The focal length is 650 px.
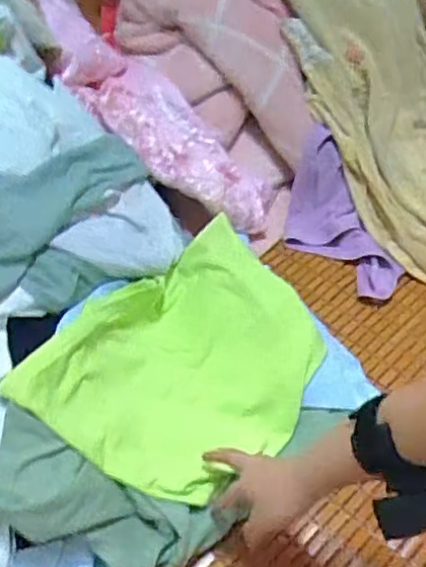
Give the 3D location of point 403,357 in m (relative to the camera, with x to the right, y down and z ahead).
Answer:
(0.243, 0.096, 0.833)

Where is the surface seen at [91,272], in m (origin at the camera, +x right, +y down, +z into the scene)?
(-0.142, -0.012, 0.763)

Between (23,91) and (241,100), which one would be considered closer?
(23,91)

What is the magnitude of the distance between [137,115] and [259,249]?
262mm

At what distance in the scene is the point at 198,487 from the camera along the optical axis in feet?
2.137

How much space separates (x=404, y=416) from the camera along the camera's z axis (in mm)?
437

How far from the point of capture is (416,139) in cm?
106.0

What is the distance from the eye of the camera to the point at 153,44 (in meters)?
1.048

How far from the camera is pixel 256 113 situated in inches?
39.14

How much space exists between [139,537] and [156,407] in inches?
5.36

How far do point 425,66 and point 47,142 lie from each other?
653 mm

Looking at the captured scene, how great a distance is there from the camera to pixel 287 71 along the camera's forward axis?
98.7 centimetres

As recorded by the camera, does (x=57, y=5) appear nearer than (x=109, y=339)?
No

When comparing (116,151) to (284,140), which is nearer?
(116,151)

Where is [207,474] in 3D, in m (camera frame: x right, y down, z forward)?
(-0.006, 0.195, 0.656)

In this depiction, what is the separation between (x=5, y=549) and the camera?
60.1cm

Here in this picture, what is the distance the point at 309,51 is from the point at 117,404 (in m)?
0.622

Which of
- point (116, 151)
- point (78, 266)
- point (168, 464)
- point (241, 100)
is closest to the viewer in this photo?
point (168, 464)

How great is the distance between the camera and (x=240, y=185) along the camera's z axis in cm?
95.1

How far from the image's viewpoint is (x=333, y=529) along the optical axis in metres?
0.679

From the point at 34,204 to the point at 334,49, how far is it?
21.15 inches

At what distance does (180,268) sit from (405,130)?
17.83 inches

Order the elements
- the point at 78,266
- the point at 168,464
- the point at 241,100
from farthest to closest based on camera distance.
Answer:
the point at 241,100, the point at 78,266, the point at 168,464
